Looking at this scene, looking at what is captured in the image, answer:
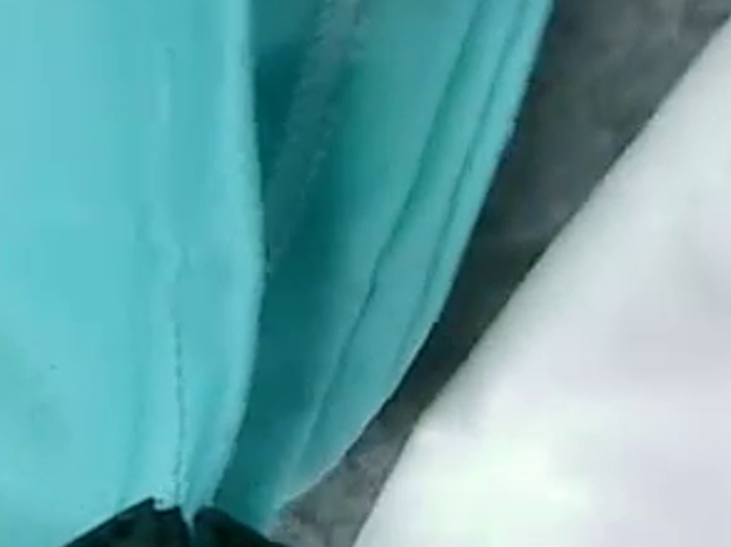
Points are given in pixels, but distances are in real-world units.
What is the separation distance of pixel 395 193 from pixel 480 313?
0.034 metres

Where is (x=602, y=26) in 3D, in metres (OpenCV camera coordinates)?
(0.032, -0.033, 0.163)

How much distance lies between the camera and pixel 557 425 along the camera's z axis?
16.9 cm

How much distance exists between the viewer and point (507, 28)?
0.147 meters

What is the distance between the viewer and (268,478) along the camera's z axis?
153mm

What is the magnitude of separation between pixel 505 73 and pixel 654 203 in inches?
1.10

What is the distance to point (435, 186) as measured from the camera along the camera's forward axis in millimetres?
152

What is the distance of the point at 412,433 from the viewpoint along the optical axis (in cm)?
17.9

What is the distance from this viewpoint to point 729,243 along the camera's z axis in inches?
6.24

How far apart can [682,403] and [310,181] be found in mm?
62

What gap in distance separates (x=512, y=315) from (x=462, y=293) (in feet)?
0.038

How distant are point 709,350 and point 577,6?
0.167 feet

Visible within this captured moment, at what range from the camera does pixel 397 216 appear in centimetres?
15.3

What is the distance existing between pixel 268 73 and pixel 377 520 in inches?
2.85

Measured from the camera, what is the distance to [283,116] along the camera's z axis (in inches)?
6.02

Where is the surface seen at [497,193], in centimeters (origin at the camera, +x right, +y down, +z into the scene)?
(1.9, -1.2, 17.2)

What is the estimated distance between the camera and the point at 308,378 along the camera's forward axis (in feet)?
0.506

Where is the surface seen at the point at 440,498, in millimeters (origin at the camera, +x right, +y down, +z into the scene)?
(12, 34, 173)
